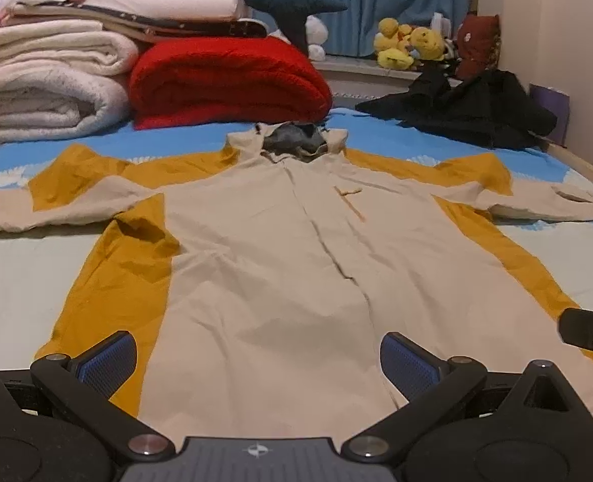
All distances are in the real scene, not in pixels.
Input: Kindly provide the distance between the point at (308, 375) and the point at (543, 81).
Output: Roughly 184.8 cm.
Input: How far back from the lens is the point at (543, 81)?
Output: Depth: 139.6 cm.
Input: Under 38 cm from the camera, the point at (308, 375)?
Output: yep
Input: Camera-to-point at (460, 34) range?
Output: I'd say 154.0 cm.
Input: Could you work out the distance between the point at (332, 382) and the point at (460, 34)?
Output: roughly 187.9 cm
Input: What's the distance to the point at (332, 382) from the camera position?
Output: Looks like 29.7 cm.
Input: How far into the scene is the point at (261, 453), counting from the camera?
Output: 5.8 cm.
